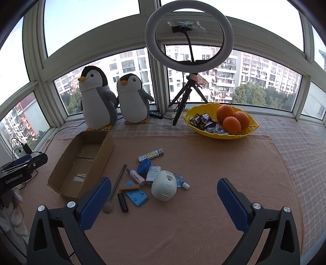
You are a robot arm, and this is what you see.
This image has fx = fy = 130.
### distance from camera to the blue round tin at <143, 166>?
333 mm

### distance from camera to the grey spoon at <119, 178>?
338 mm

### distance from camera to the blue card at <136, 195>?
294 mm

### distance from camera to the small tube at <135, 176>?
322 mm

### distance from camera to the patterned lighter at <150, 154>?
386 mm

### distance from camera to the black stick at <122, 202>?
276 mm

